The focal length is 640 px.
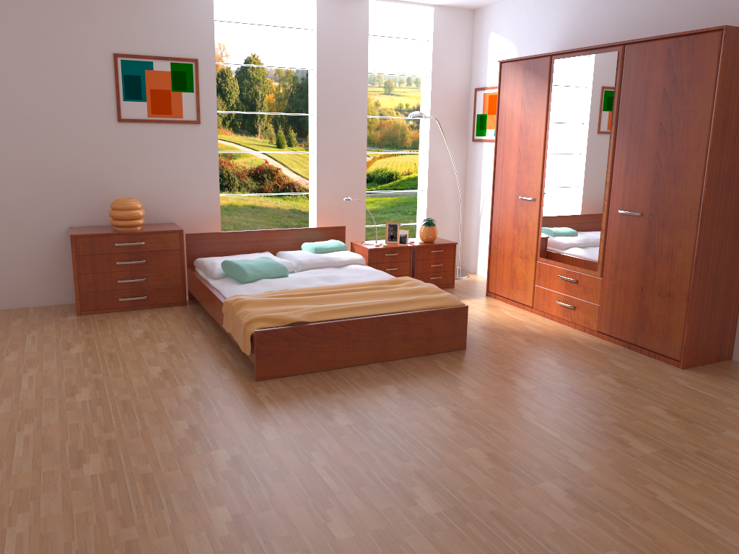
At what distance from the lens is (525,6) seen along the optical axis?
18.4ft

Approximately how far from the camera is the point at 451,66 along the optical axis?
20.6 feet

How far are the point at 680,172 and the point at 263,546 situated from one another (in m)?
3.17

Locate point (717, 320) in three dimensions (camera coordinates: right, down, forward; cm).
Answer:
(216, 27, 397)

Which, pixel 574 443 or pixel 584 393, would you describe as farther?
pixel 584 393

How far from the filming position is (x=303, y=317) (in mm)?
3729

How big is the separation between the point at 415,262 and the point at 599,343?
1847mm

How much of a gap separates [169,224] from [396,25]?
13.6ft

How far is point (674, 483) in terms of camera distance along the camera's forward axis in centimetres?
261

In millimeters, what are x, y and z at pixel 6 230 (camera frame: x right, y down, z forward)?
(-2762, -354, 4864)

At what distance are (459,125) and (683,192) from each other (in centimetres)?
298

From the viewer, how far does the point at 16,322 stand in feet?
15.3

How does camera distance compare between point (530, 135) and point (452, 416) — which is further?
point (530, 135)

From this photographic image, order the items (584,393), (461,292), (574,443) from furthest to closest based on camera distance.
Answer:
(461,292) > (584,393) > (574,443)

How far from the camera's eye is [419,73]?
7973 millimetres

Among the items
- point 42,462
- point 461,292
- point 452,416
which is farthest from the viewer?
point 461,292

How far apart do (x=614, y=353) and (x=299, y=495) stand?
2.57m

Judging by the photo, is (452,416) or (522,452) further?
(452,416)

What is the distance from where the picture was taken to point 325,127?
5.82 metres

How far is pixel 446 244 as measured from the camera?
580 centimetres

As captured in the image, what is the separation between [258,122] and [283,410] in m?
5.13

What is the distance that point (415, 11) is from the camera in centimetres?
781

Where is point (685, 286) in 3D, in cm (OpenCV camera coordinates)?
(190, 6, 386)
